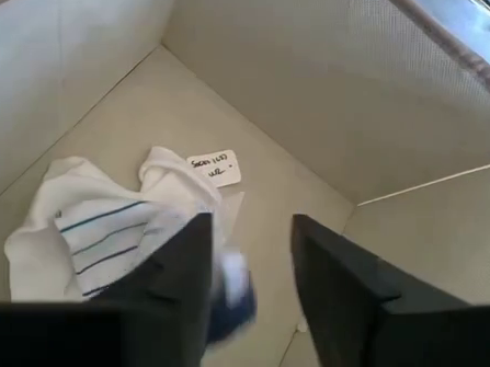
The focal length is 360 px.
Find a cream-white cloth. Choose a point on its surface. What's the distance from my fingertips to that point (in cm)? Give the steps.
Where the fingertips would meet: at (255, 230), depth ≈ 10.9 cm
Cream-white cloth: at (97, 226), depth ≈ 26.7 cm
Forward = object depth - fingertip depth = 26.7 - 10.9 = 15.8 cm
Right of the fingertips ≈ -10.3 cm
Down from the fingertips ≈ 2.4 cm
Distance = √(forward² + right² + down²) = √(15.8² + (-10.3)² + 2.4²) = 19.0 cm
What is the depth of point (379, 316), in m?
0.061
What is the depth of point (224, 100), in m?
0.385
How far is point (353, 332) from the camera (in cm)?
7.1
